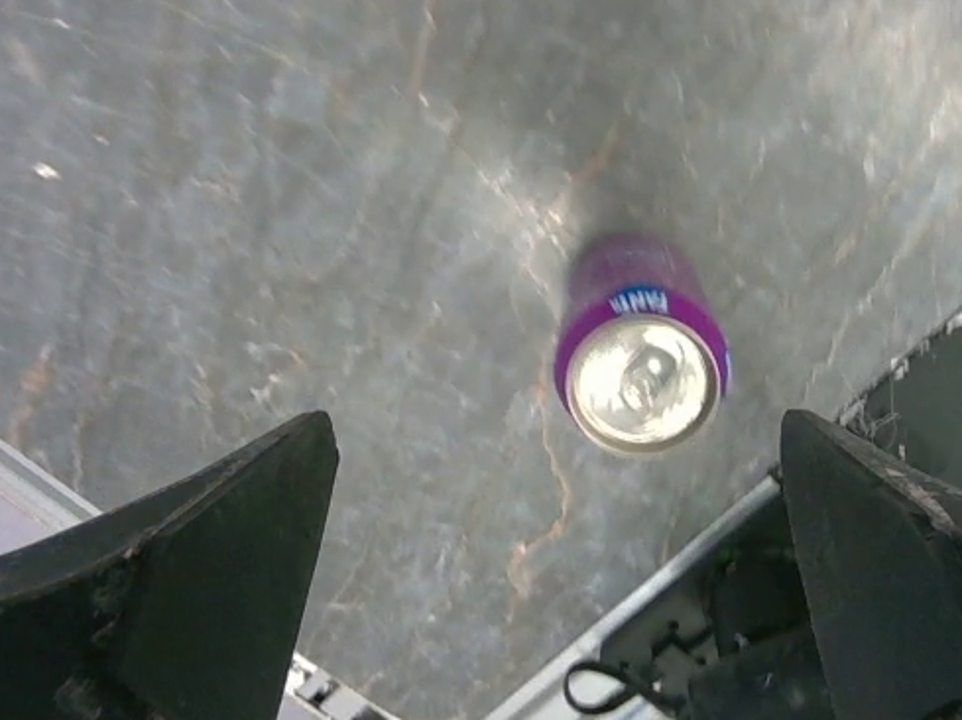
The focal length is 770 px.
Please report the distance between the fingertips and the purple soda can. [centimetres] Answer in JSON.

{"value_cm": 12.3}

